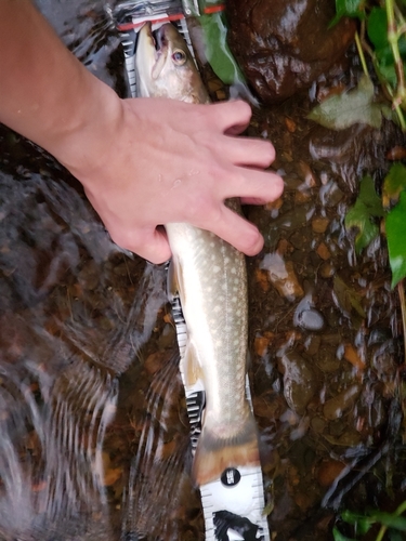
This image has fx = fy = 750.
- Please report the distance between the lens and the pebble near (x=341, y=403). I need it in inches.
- approximately 21.4 in
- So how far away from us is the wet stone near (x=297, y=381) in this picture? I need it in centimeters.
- approximately 53.4 cm
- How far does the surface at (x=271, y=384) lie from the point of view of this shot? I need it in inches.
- approximately 20.9 in
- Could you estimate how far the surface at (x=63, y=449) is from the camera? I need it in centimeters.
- approximately 48.5 cm
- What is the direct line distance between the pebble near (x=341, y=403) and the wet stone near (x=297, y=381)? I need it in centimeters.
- approximately 3.9 cm
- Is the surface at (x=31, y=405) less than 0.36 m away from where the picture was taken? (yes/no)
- no
